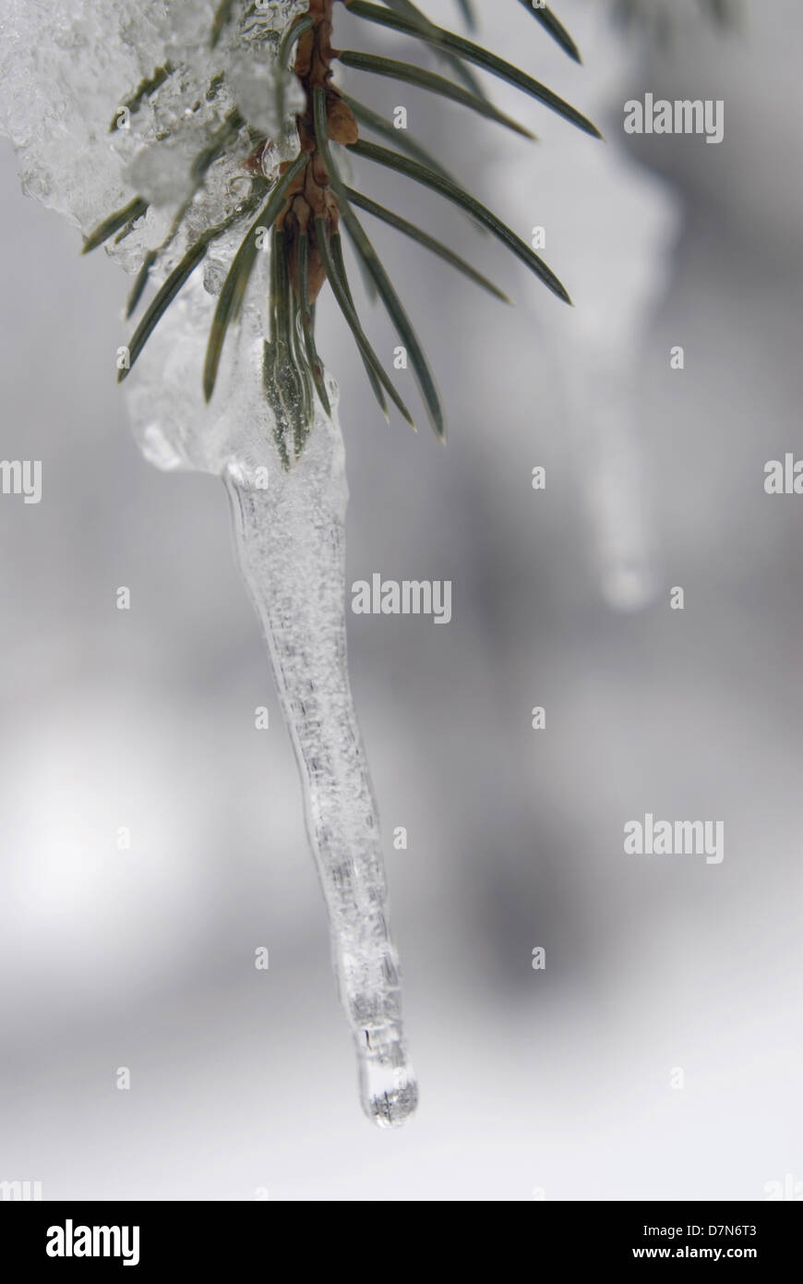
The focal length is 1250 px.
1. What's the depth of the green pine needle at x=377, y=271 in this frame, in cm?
6.5 cm.
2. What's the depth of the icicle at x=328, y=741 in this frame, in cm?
6.6 cm.
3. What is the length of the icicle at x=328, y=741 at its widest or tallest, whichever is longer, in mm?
39 mm.
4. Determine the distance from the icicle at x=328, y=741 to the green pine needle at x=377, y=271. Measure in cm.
2.5 cm.
